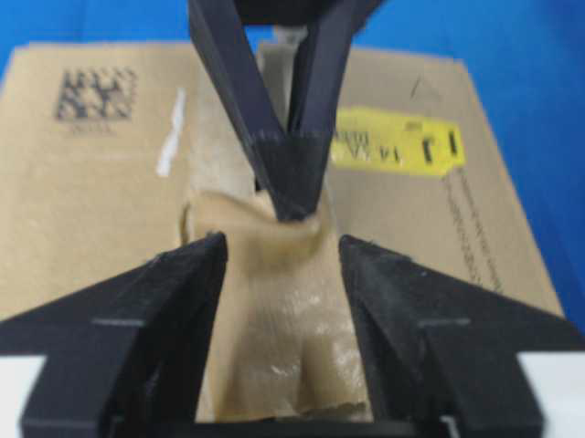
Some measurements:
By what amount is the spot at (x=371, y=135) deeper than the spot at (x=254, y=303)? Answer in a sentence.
Along the optical axis, the spot at (x=371, y=135) is offset behind the spot at (x=254, y=303) by 55 mm.
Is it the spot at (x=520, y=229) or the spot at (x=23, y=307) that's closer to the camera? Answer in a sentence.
In this photo, of the spot at (x=520, y=229) and the spot at (x=23, y=307), the one closer to the camera is the spot at (x=23, y=307).
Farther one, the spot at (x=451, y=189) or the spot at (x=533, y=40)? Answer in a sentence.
Between the spot at (x=451, y=189) and the spot at (x=533, y=40), the greater distance from the camera belongs to the spot at (x=533, y=40).
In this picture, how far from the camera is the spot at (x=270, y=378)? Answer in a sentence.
The image puts the spot at (x=270, y=378) at a depth of 170 mm.
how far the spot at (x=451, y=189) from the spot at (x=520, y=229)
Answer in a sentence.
Going straight from the spot at (x=451, y=189) to the spot at (x=520, y=229) covers 29 mm.
